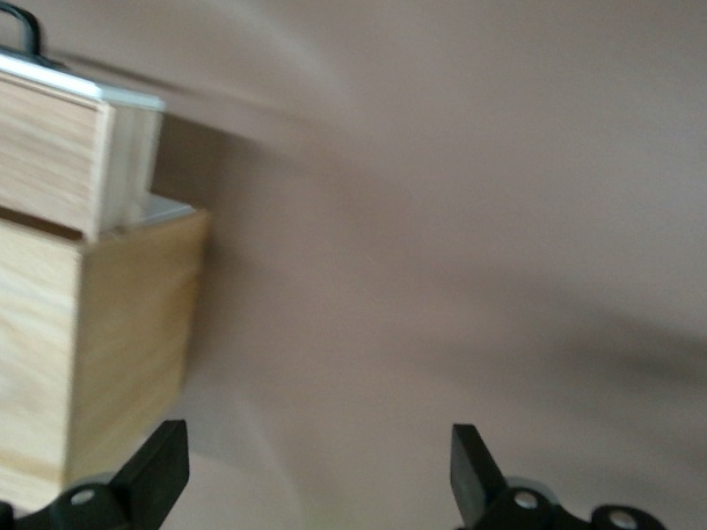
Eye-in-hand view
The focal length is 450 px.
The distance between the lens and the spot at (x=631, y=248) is 437 millimeters.
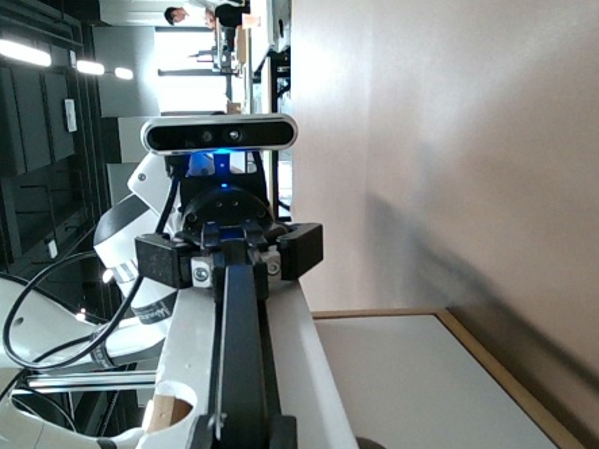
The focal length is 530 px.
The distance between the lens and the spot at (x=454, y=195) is 406 millimeters.
